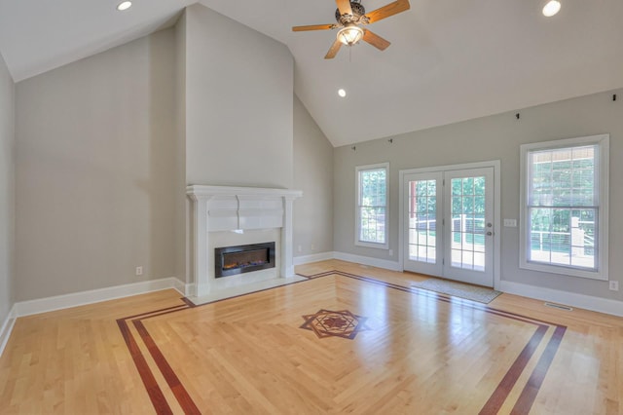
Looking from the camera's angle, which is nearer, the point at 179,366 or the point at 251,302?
the point at 179,366

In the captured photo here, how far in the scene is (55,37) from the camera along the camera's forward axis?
311 centimetres

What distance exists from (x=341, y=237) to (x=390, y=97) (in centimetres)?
345

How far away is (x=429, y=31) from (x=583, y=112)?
7.69 feet

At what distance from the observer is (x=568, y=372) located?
254 cm

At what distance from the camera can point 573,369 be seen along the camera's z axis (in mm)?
2586

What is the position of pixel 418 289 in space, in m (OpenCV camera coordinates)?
(1.76, 1.36, 4.89)

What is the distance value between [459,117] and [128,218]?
5.68 metres

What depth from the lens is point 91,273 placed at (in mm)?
4203

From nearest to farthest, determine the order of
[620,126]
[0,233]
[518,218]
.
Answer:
[0,233]
[620,126]
[518,218]

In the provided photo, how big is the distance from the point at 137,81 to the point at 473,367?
5.63 meters

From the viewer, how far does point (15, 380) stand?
2395 millimetres

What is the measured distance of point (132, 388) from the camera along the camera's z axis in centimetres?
230

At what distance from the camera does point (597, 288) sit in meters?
3.95

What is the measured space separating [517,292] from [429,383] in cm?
318

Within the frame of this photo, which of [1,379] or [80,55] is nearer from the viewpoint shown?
[1,379]

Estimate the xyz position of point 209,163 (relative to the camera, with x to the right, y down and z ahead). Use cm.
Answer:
(-161, -70, 469)

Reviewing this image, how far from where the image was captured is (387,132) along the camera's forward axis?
6281 millimetres

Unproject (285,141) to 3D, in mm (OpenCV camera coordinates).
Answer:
(-487, -1240, 5602)

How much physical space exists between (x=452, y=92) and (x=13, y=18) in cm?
532

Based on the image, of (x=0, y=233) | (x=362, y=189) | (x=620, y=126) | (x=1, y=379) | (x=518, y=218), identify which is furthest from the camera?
(x=362, y=189)

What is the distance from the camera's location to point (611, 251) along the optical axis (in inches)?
151

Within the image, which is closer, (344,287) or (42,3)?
(42,3)
